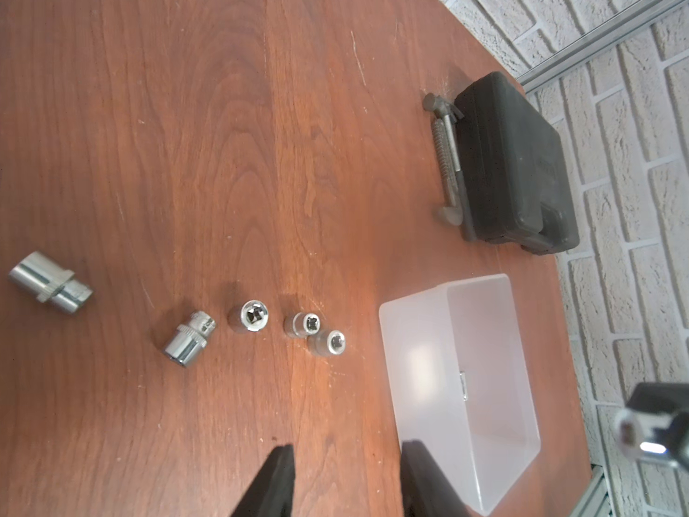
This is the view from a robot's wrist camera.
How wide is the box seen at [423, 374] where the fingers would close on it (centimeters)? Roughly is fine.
12
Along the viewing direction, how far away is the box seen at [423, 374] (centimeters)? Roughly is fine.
23
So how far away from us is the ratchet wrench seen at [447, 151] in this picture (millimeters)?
380
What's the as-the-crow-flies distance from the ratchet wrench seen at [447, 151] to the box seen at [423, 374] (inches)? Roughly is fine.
10
